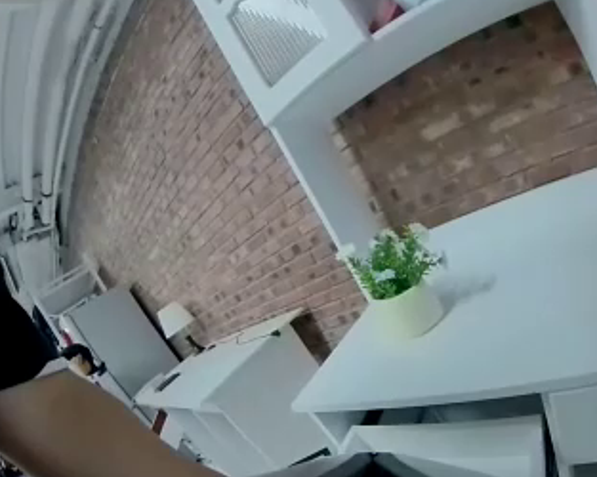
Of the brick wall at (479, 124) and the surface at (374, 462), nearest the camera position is the surface at (374, 462).
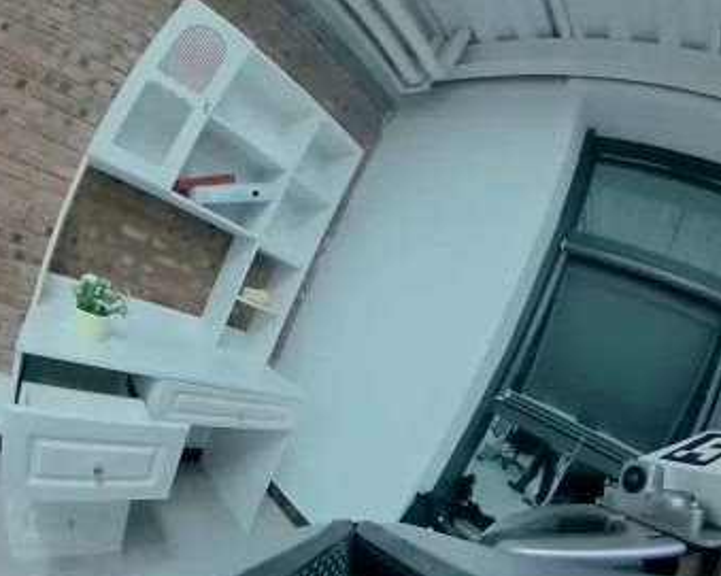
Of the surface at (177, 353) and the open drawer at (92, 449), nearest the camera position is the open drawer at (92, 449).
